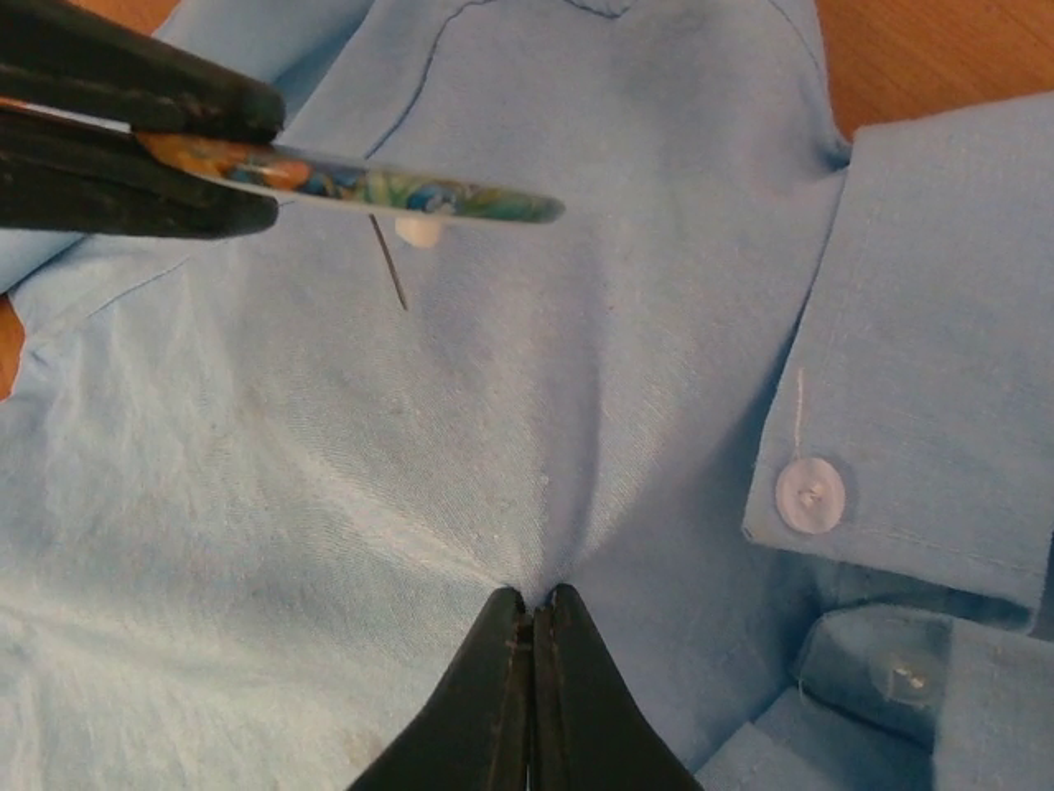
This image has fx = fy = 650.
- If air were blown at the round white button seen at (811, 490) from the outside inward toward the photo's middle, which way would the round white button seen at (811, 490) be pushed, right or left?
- Left.
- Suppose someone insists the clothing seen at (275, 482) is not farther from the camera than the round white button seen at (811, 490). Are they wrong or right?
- Wrong.
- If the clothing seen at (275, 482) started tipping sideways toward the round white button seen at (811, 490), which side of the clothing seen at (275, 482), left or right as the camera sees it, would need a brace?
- Right.
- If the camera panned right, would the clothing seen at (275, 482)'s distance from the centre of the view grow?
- Yes.
